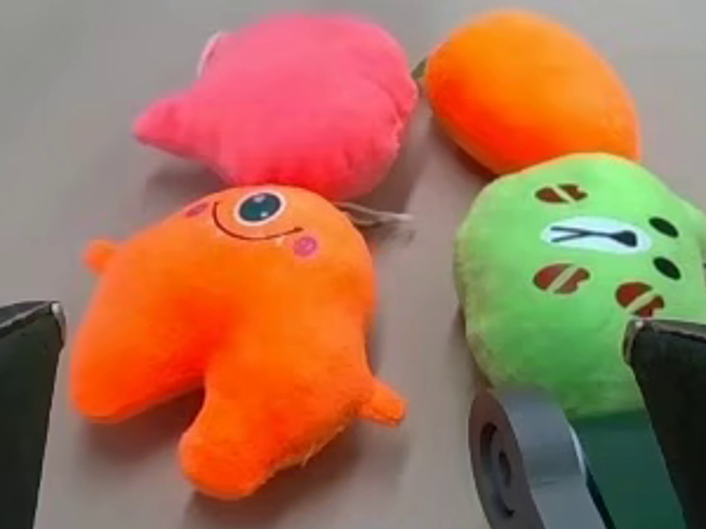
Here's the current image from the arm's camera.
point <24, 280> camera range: 0.316 metres
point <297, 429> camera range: 0.248 metres
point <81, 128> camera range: 0.376 metres
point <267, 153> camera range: 0.316 metres
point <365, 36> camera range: 0.347 metres
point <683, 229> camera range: 0.289 metres
